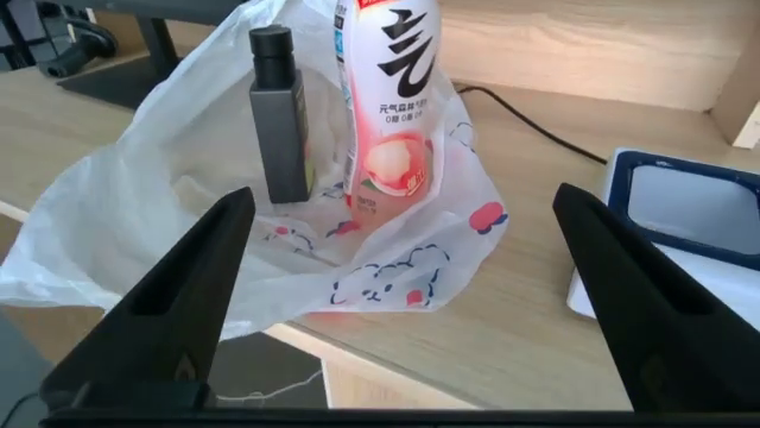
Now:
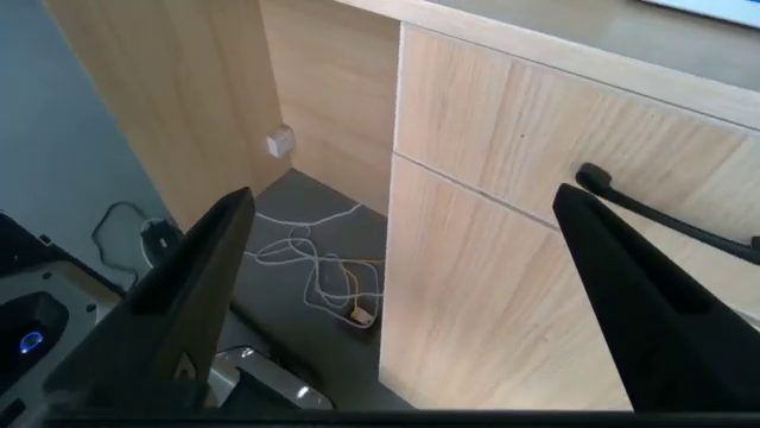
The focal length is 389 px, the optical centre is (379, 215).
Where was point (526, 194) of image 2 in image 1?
out of view
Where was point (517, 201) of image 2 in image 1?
out of view
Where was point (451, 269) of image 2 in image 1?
out of view
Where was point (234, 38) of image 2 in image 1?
hidden
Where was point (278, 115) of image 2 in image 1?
hidden
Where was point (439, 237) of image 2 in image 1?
out of view
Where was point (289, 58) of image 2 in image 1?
hidden
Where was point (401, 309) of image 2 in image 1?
out of view
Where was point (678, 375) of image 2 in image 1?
on the gripper
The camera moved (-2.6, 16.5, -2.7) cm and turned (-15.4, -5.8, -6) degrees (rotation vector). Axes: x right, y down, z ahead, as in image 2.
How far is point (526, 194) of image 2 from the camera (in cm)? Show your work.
In image 1: out of view, so can't triangulate
Depth ≈ 36.5 cm
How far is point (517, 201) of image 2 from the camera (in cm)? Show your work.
In image 1: out of view, so can't triangulate
Depth ≈ 37.8 cm
